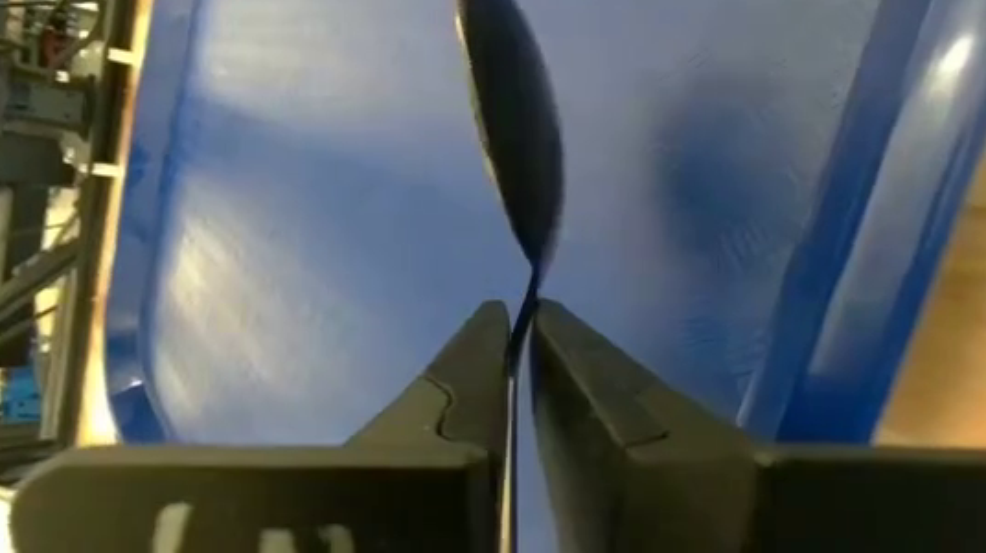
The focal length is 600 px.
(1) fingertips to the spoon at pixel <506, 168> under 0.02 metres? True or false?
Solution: False
